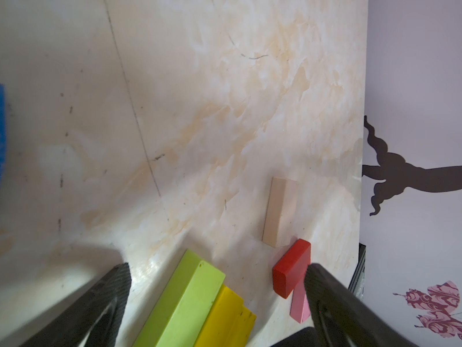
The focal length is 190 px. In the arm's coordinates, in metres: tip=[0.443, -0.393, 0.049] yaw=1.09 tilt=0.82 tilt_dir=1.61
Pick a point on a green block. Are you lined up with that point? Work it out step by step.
Green block: pixel (187, 303)
Going straight down, the gripper lands at: (184, 254)
Offset right in the picture: about -0.003 m
Offset up in the picture: about -0.024 m
Picture right, in the arm's axes = (cos(yaw), sin(yaw)) = (cos(1.09), sin(1.09)) = (0.462, 0.887)
Picture up, in the arm's axes = (-sin(yaw), cos(yaw)) = (-0.887, 0.462)
Move = offset right * picture right + offset up * picture up = -0.003 * (0.462, 0.887) + (-0.024) * (-0.887, 0.462) = (0.020, -0.014) m
Goal = tip + move = (0.443, -0.393) + (0.020, -0.014) = (0.463, -0.407) m
Length of the move = sqrt(0.020^2 + (-0.014)^2) = 0.024 m
Lined up (within 0.02 m)? 0.024 >= 0.02, so no
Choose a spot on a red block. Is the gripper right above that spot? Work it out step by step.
Red block: pixel (292, 271)
Going straight down, the gripper lands at: (184, 254)
Offset right in the picture: about 0.124 m
Offset up in the picture: about -0.060 m
Picture right, in the arm's axes = (cos(yaw), sin(yaw)) = (cos(1.09), sin(1.09)) = (0.462, 0.887)
Picture up, in the arm's axes = (-sin(yaw), cos(yaw)) = (-0.887, 0.462)
Move = offset right * picture right + offset up * picture up = 0.124 * (0.462, 0.887) + (-0.060) * (-0.887, 0.462) = (0.111, 0.082) m
Goal = tip + move = (0.443, -0.393) + (0.111, 0.082) = (0.554, -0.311) m
Length of the move = sqrt(0.111^2 + 0.082^2) = 0.138 m
Lined up (within 0.02 m)? 0.138 >= 0.02, so no
